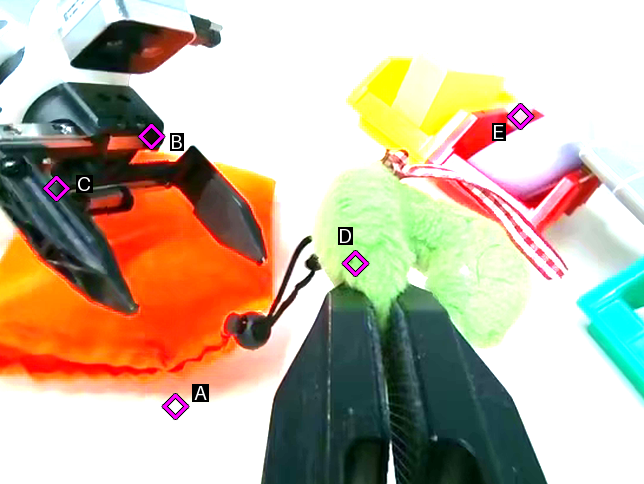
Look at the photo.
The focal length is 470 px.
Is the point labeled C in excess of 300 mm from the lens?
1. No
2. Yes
1

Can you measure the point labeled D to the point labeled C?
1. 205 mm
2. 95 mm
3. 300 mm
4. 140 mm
4

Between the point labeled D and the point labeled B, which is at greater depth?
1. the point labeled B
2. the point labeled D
1

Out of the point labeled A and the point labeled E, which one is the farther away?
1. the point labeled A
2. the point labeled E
2

